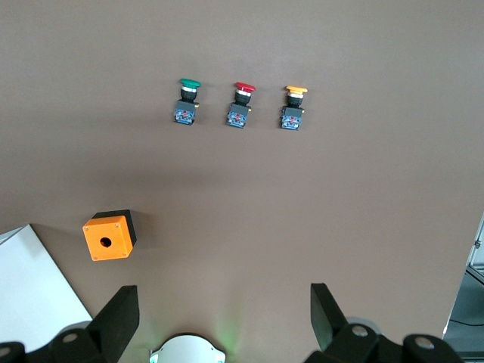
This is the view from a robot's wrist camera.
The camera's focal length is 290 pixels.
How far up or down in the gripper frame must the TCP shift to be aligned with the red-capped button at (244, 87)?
Up by 7.3 in.
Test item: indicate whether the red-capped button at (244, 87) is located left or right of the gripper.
Right!
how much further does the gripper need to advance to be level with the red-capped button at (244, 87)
About 14.9 in.
